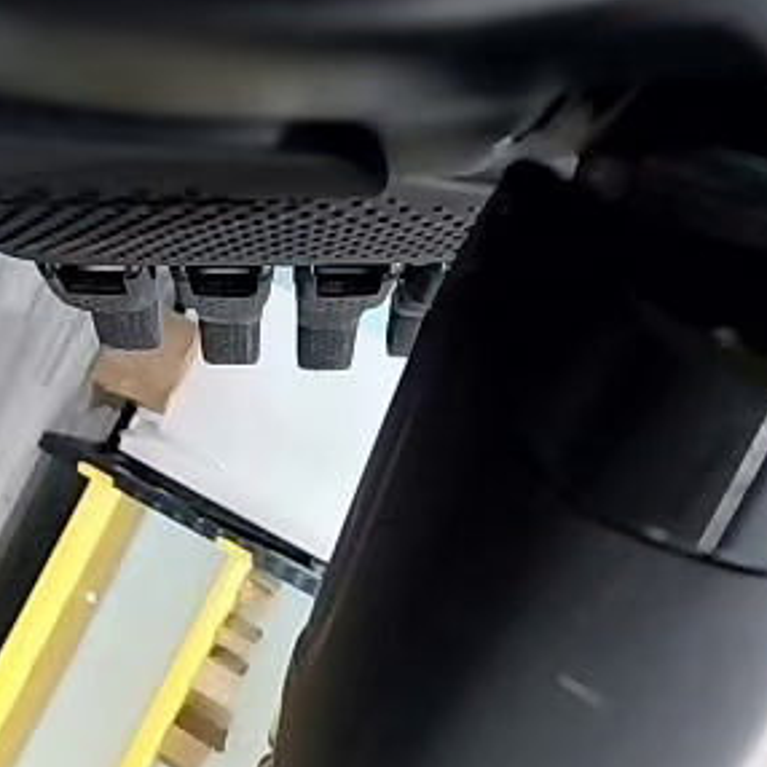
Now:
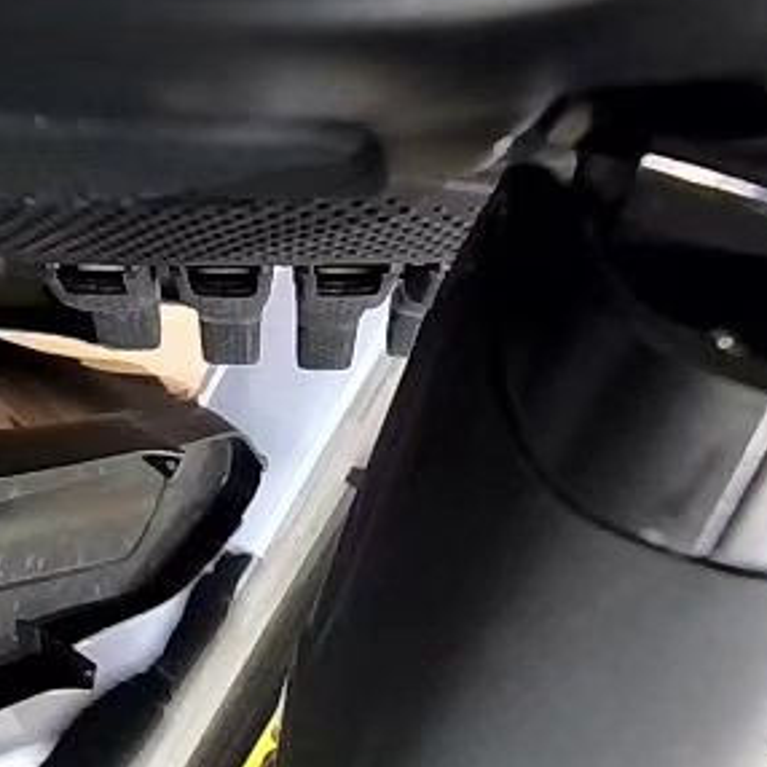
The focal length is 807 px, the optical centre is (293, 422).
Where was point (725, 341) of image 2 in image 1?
on the gripper
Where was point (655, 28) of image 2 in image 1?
on the gripper
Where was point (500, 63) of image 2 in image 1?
on the gripper
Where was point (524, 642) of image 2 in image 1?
on the gripper
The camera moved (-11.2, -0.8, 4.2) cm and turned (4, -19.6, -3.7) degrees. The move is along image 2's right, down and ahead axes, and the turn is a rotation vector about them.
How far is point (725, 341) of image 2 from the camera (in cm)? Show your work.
Same point in image 1: it moves with the camera, so can't triangulate
Estimated depth ≈ 5.1 cm
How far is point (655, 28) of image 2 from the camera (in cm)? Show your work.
Same point in image 1: it moves with the camera, so can't triangulate
Estimated depth ≈ 4.5 cm
